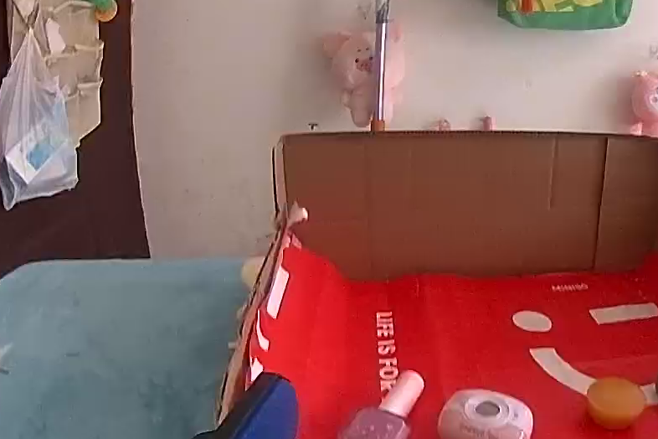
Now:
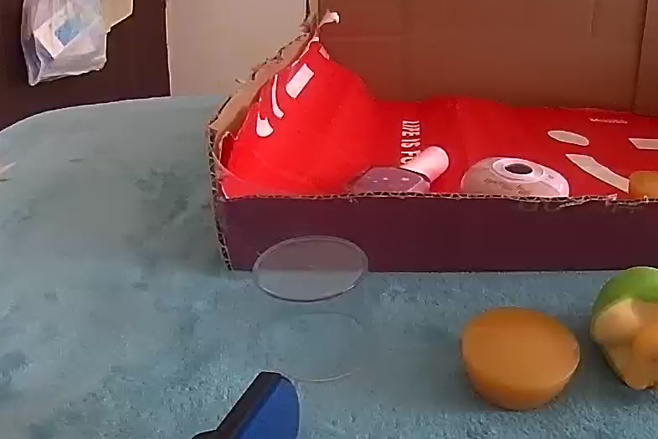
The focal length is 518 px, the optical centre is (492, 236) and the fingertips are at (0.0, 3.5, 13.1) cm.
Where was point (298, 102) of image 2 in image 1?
[279, 320]
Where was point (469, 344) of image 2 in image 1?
out of view
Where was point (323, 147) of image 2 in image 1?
[307, 372]
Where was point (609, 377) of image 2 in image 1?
out of view
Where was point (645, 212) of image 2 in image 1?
out of view
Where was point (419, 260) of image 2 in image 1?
out of view
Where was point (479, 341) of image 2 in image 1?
out of view
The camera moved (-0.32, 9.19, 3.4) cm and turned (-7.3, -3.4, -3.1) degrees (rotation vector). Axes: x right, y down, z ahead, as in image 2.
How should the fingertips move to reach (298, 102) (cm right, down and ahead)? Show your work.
In image 1: (279, 320)
Lens distortion: too large to triangulate
Estimated depth ≈ 30.6 cm
Right of the camera ≈ -12.3 cm
Down from the camera ≈ -8.5 cm
From the fingertips = (right, down, depth) − fingertips = (-12.3, -8.5, 30.6) − (0.0, 3.5, 13.1) = (-12.3, -12.0, 17.5) cm
Would closing now pinch that exact spot? no
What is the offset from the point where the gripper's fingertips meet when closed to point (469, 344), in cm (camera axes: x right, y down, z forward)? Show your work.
In image 1: out of view, so can't triangulate
Estimated depth ≈ 15.7 cm
Right of the camera = (x − centre x) × depth / focal length = (469 − 492) × 15.7 / 518 = -0.7 cm
Down from the camera = (y − centre y) × depth / focal length = (344 − 236) × 15.7 / 518 = 3.3 cm
From the fingertips = (right, down, depth) − fingertips = (-0.7, 3.3, 15.7) − (0.0, 3.5, 13.1) = (-0.7, -0.2, 2.6) cm
Would closing now pinch that exact spot? no
